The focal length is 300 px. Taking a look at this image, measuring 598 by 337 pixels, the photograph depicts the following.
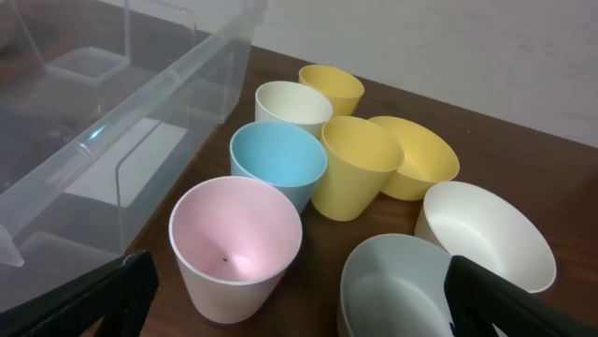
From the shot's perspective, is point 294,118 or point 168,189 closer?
point 168,189

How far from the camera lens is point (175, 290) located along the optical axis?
0.725 ft

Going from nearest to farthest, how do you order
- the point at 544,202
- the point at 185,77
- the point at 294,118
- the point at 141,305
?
the point at 141,305
the point at 185,77
the point at 294,118
the point at 544,202

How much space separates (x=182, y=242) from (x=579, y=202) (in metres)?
0.533

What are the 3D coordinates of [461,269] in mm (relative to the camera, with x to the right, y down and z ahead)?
(47, 29, 86)

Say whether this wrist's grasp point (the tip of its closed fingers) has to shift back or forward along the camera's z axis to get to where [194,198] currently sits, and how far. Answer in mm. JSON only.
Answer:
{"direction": "forward", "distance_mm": 96}

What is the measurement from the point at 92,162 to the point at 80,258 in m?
0.080

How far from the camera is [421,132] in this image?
39.3 cm

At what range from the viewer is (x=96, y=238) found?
182 millimetres

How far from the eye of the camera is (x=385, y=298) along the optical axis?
25.0 cm

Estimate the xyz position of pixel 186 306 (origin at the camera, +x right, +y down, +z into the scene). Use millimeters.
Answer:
(-78, 99, 215)

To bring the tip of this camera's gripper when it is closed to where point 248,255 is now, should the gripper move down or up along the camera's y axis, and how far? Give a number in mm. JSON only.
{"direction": "down", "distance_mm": 36}

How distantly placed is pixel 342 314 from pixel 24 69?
448mm

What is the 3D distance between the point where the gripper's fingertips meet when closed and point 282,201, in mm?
105

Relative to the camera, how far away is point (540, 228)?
367 mm

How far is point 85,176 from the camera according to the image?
14.5cm

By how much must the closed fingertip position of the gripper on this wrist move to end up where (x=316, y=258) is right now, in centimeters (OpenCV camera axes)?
(1.8, 4.6, 17.2)

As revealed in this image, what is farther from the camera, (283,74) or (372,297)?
(283,74)

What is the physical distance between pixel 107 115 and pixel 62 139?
0.211 metres

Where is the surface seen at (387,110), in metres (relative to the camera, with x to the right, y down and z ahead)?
(0.153, -0.094, 0.509)

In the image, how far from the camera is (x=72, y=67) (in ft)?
1.274

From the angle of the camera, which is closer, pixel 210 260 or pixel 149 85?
pixel 149 85

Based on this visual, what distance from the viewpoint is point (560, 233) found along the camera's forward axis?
14.50 inches

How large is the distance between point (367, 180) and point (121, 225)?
7.27 inches

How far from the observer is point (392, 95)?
0.561 meters

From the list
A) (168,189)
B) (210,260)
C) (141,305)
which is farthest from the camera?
(168,189)

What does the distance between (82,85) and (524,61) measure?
67.9cm
